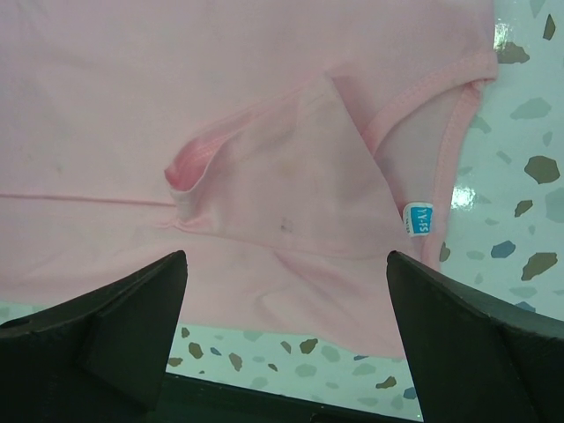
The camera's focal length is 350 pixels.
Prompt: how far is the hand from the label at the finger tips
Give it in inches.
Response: 5.1 inches

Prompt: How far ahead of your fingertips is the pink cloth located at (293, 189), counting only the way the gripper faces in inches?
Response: 3.8 inches

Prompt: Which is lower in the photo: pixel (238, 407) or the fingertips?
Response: pixel (238, 407)

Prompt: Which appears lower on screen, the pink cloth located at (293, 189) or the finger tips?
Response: the finger tips

